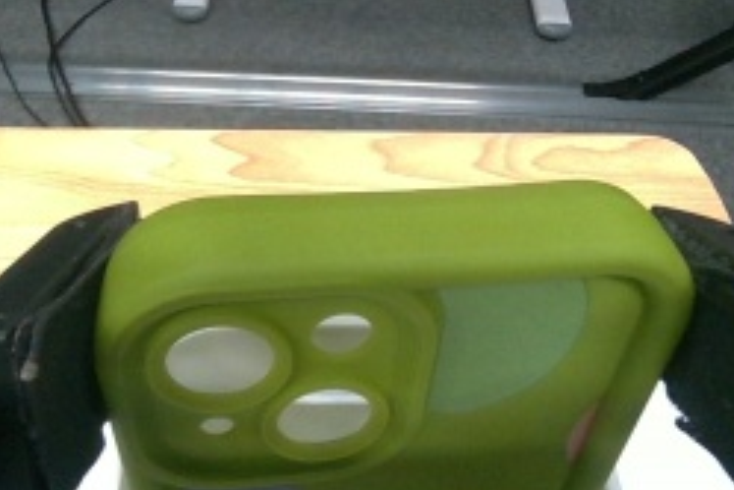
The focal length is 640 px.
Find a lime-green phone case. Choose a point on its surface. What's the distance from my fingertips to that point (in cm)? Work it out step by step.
Where the fingertips would meet: at (373, 245), depth ≈ 11.2 cm
Lime-green phone case: at (381, 355), depth ≈ 7.7 cm
Ahead = object depth − fingertip depth = 7.7 − 11.2 = -3.5 cm
Right of the fingertips ≈ -0.2 cm
Down from the fingertips ≈ 1.1 cm
Total distance = √(ahead² + right² + down²) = √((-3.5)² + (-0.2)² + 1.1²) = 3.7 cm
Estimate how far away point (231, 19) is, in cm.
133.8
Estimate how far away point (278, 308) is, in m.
0.07
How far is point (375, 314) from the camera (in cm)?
7.4
